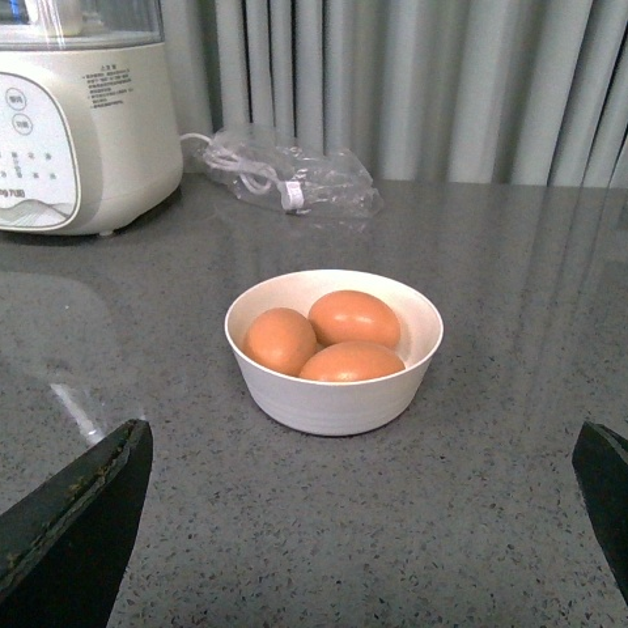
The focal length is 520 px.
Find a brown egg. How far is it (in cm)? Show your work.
Position in the image: (356, 360)
Edge pixels: (308, 361), (402, 361)
Apparent size = 402 - 308 = 94 px
Real size ≈ 4.8 cm
Distance from the camera = focal length · real size / apparent size = 520 · 4.8 / 94 = 26.6 cm
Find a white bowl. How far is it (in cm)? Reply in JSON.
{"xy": [327, 408], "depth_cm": 25.0}
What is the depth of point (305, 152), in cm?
56.3
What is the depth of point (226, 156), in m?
0.63
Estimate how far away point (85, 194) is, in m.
0.45
